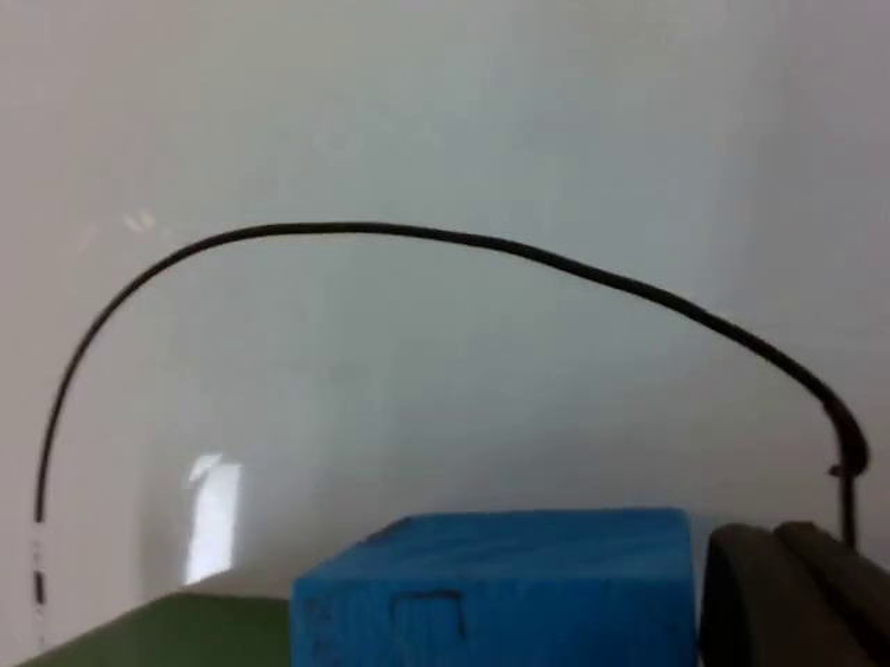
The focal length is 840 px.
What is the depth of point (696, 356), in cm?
14.5
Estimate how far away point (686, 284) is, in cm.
14.6
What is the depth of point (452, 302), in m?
0.157
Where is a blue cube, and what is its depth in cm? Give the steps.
Position in the image: (501, 591)
Edge pixels: (294, 587), (693, 587)
Size in the image = 693 - 294 = 399 px
True size ~ 4.8 cm
Distance from the camera = focal length * true size / size in the image = 840 * 4.8 / 399 = 10.1 cm
